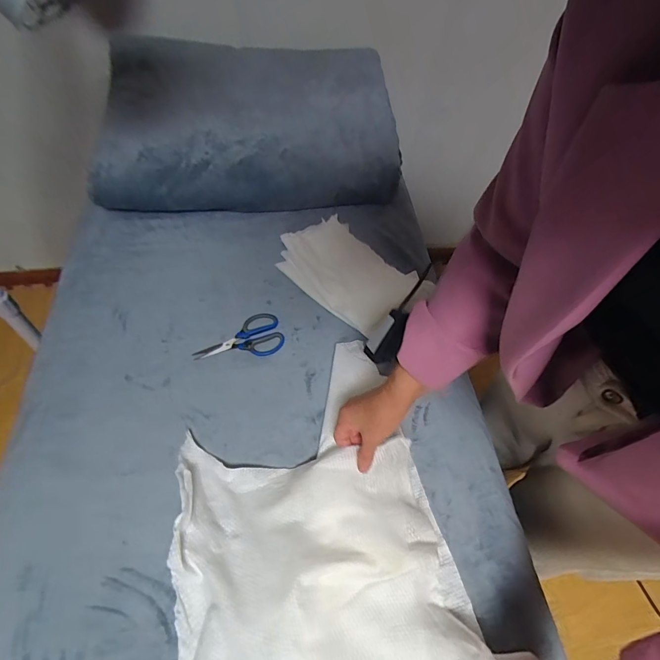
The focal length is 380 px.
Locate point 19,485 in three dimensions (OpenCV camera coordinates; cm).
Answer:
(-39.7, 19.8, 49.1)

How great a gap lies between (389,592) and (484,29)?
4.318 ft

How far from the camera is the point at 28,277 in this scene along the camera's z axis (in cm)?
129.6

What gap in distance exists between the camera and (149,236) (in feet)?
2.339

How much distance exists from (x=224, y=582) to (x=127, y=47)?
96.7cm

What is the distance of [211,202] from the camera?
0.735 m

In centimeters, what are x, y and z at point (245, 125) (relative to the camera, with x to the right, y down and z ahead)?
(-15.7, -37.7, 70.8)

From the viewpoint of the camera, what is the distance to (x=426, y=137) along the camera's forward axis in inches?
48.11

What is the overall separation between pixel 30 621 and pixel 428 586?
45.5 centimetres

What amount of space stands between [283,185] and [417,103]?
0.640 m

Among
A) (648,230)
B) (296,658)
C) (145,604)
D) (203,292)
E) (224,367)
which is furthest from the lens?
(203,292)

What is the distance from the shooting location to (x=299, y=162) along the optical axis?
0.735 meters

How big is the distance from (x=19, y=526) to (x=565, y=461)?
0.666 m

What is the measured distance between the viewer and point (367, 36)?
0.843 meters

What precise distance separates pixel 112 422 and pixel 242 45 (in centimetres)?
74.5

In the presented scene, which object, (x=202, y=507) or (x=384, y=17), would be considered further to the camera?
(x=384, y=17)

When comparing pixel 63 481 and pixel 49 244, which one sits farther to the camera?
pixel 49 244

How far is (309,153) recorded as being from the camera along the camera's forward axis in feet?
2.417

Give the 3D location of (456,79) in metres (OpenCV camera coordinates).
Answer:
(0.365, -0.722, 1.108)

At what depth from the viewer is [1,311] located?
824 millimetres

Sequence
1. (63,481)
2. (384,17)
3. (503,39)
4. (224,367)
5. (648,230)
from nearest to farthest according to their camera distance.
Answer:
(648,230), (63,481), (224,367), (384,17), (503,39)

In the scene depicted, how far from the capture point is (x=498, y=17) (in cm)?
102.8

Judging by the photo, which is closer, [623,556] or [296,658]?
[296,658]
